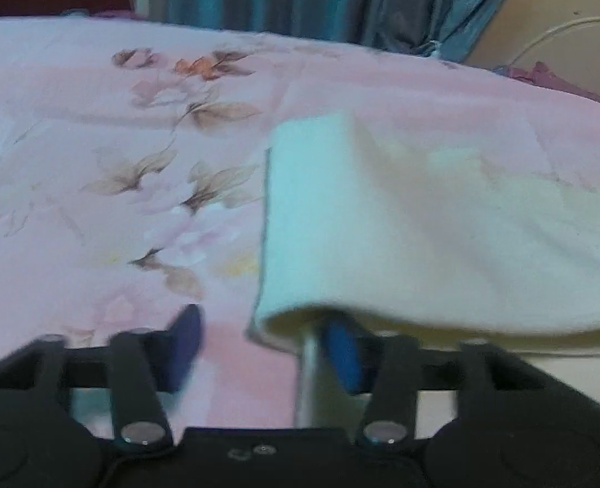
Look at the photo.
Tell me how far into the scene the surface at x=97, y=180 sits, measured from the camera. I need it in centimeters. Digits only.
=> 22
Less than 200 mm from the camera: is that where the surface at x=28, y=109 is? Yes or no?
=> no
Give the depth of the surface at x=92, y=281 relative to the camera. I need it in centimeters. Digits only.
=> 17
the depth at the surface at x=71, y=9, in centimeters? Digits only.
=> 126
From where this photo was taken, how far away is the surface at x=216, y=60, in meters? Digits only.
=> 0.34
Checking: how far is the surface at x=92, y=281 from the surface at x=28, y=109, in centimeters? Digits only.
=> 19
